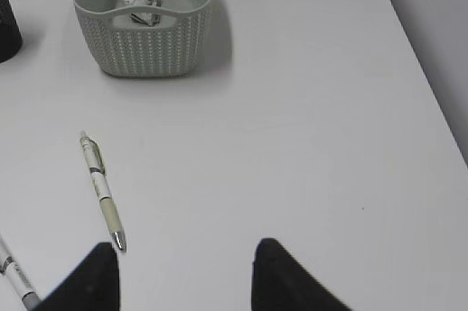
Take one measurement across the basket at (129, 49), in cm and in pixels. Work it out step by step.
True size ≈ 13.3 cm
Edge pixels: (82, 30), (207, 30)
Size in pixels = 207 - 82 = 125 px
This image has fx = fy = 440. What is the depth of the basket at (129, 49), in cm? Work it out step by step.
Distance = focal length × true size / size in pixels = 440 × 13.3 / 125 = 46.8 cm
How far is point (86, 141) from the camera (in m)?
0.450
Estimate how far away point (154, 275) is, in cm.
36.7
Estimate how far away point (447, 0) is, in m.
0.520
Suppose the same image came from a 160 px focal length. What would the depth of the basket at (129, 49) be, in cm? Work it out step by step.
Distance = focal length × true size / size in pixels = 160 × 13.3 / 125 = 17.0 cm
